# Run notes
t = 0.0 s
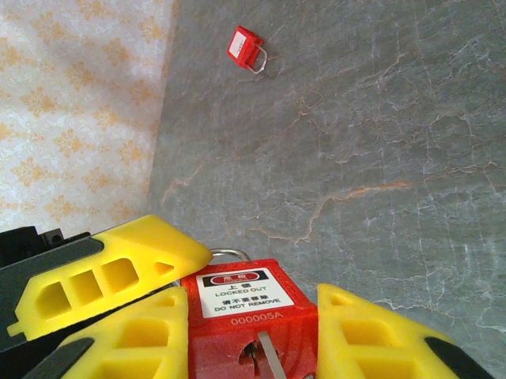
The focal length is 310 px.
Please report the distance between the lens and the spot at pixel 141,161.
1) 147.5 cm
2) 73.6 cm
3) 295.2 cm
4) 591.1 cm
2) 73.6 cm
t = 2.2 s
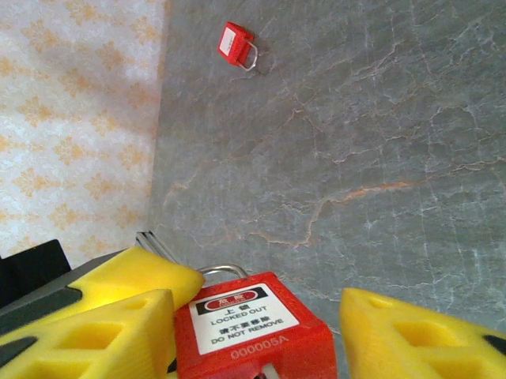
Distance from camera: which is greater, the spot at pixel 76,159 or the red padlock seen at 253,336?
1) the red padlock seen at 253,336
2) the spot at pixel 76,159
2) the spot at pixel 76,159
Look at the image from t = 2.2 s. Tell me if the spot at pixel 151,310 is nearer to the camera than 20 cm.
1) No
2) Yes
2) Yes
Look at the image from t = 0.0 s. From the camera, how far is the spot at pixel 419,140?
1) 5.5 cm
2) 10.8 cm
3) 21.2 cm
3) 21.2 cm
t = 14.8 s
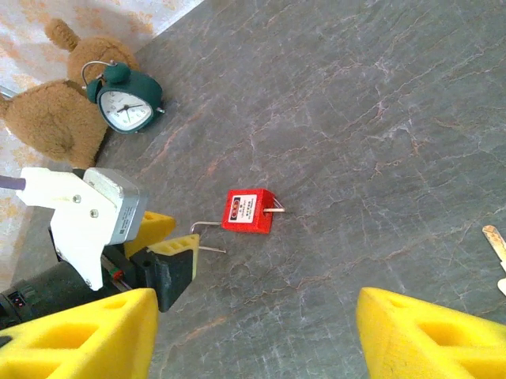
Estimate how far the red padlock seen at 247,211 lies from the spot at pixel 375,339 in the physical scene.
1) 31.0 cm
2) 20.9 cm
2) 20.9 cm
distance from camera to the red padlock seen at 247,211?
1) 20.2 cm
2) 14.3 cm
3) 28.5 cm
3) 28.5 cm
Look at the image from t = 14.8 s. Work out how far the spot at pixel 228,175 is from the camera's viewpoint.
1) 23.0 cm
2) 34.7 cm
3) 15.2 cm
2) 34.7 cm
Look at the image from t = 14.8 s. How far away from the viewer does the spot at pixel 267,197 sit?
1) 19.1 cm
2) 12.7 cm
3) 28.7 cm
3) 28.7 cm
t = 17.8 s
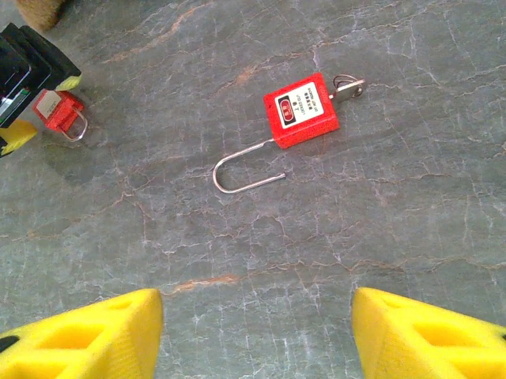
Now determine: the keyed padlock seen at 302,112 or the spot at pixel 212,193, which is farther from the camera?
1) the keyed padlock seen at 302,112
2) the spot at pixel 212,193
2) the spot at pixel 212,193
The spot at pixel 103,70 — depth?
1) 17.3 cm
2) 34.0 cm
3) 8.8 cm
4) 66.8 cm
2) 34.0 cm
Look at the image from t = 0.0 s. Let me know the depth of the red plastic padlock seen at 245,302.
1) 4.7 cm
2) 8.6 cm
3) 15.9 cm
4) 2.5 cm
2) 8.6 cm
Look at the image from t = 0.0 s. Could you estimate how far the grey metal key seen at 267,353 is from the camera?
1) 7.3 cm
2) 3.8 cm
1) 7.3 cm
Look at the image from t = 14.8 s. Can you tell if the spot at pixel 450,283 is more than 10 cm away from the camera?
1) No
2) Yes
2) Yes
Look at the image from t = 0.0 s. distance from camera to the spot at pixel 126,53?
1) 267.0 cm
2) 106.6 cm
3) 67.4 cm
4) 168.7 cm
3) 67.4 cm
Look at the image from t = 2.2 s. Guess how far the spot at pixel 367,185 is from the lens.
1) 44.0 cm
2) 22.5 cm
2) 22.5 cm
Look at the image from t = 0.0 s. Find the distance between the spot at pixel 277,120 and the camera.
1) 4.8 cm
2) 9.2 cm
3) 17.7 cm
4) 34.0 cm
4) 34.0 cm
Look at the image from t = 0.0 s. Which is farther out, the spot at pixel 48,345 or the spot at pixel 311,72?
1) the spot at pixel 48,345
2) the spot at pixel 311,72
2) the spot at pixel 311,72
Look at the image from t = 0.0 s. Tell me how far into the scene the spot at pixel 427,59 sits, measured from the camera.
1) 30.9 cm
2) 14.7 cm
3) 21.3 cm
3) 21.3 cm
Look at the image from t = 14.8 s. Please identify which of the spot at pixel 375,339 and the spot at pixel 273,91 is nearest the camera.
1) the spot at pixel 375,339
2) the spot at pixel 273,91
1) the spot at pixel 375,339
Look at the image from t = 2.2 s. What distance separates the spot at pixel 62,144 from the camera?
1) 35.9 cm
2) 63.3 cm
2) 63.3 cm
